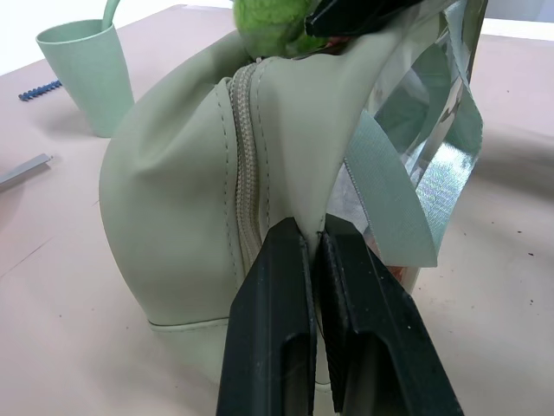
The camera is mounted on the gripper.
depth at the spot at (112, 399):
177 mm
the spot at (176, 384) depth value:
181 mm
the spot at (112, 399) distance from the spot at (283, 186):
158 mm
the spot at (311, 191) to the spot at (61, 193) straight line:
290 mm
camera-nearest of the spot at (61, 193) and the spot at (311, 191):
the spot at (311, 191)
farther target (the spot at (510, 217), the spot at (283, 186)):
the spot at (510, 217)
